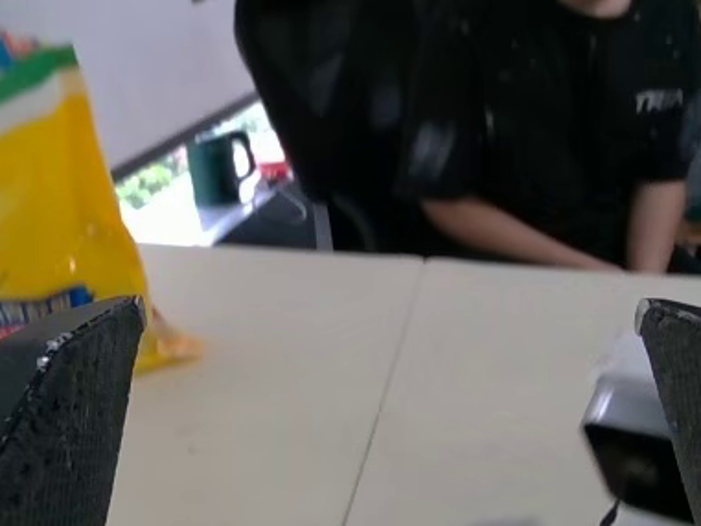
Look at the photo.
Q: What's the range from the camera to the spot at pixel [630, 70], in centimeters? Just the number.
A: 94.1
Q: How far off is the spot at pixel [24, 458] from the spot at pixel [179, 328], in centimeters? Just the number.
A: 56.4
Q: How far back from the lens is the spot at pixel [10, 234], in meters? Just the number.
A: 0.477
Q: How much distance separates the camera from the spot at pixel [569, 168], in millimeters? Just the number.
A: 976
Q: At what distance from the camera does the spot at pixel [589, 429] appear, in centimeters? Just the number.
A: 17.3
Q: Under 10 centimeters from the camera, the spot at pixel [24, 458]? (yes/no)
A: Yes
